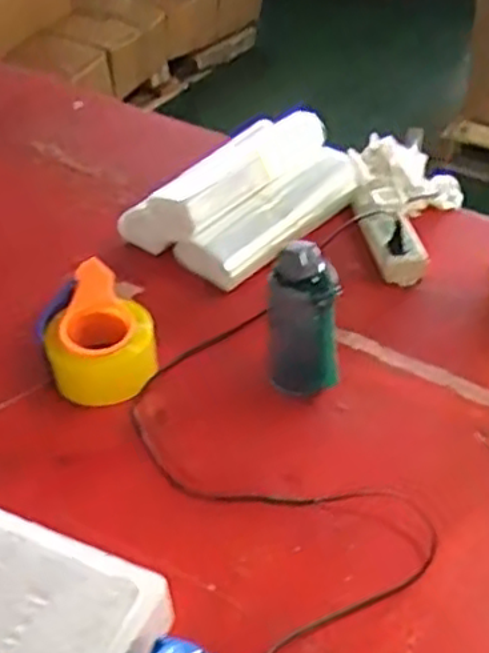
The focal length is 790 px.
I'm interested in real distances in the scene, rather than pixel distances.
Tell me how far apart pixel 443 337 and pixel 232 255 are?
26.7 cm

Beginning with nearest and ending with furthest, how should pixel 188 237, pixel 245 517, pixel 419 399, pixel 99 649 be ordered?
pixel 99 649 < pixel 245 517 < pixel 419 399 < pixel 188 237

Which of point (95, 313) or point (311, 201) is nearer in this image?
point (95, 313)

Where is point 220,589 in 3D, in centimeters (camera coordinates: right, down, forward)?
(-2.1, 23.4, 68.6)

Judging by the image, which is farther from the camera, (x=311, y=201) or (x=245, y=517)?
(x=311, y=201)

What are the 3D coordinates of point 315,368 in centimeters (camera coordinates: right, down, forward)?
(7.1, 4.3, 79.7)

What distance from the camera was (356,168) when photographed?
105.5cm

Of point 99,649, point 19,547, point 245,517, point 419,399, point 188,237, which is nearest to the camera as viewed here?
point 99,649

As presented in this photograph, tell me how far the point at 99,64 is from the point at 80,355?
5.127 ft

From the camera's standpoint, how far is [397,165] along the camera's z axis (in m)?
1.059

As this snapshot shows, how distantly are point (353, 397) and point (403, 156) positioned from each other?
0.391m

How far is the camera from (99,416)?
0.820 metres

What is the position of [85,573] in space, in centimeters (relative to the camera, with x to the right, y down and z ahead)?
(-12.8, 20.0, 62.5)

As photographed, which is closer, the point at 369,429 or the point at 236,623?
the point at 236,623

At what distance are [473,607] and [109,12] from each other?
2.138m

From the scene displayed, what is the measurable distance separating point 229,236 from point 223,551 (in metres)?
0.397

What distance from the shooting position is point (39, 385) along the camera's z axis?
856mm

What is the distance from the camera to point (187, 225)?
3.060 ft

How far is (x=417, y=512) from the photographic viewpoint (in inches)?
28.25

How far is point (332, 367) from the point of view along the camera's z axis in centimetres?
79.6

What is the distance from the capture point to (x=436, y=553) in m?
0.689

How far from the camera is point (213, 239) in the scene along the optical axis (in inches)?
37.26

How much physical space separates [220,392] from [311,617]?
0.901ft
